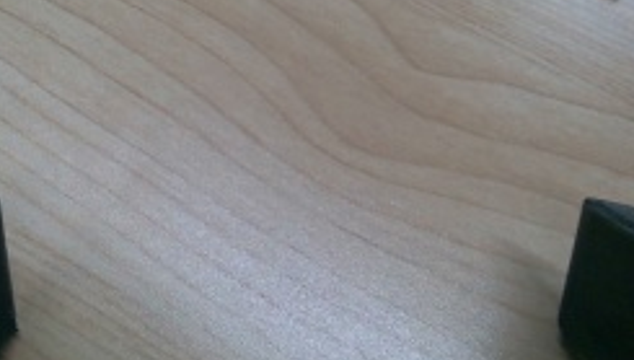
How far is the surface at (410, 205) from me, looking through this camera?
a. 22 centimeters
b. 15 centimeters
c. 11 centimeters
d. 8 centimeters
c. 11 centimeters
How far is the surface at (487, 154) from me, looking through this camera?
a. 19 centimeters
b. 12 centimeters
b. 12 centimeters
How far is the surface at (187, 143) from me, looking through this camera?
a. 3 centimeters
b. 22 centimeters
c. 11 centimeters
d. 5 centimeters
c. 11 centimeters
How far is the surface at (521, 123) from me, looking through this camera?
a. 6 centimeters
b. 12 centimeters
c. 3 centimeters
b. 12 centimeters
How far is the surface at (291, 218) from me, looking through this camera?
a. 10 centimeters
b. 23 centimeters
a. 10 centimeters
